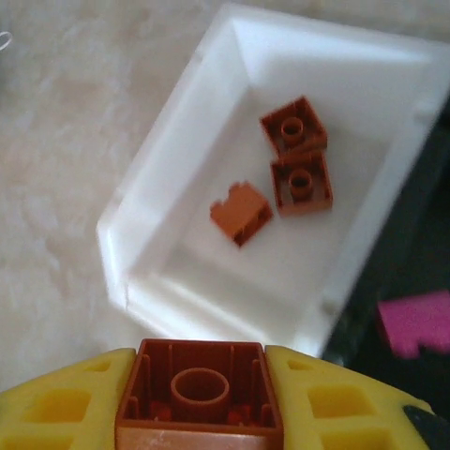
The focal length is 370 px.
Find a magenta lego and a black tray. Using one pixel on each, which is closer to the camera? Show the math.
Magenta lego: pixel (420, 322), depth ≈ 17.1 cm
Black tray: pixel (441, 234), depth ≈ 20.4 cm
Comparison: 17.1 < 20.4
Closer: magenta lego
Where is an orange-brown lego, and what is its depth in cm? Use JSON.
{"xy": [200, 386], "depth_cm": 7.8}
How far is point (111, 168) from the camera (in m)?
0.296
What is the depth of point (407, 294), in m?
0.202
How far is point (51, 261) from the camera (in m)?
0.293
